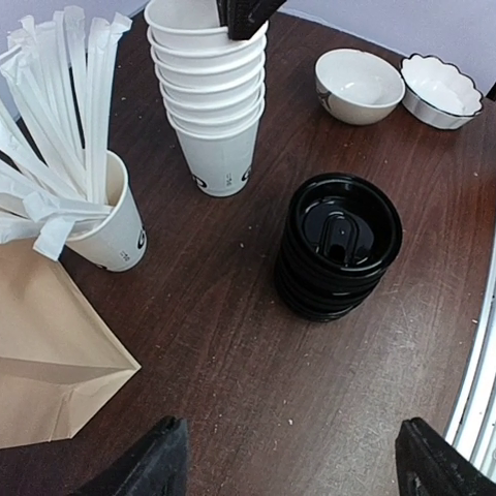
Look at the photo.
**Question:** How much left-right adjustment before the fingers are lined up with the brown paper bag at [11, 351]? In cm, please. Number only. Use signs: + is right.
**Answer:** -13.2

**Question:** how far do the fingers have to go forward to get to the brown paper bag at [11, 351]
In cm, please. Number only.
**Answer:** 3.0

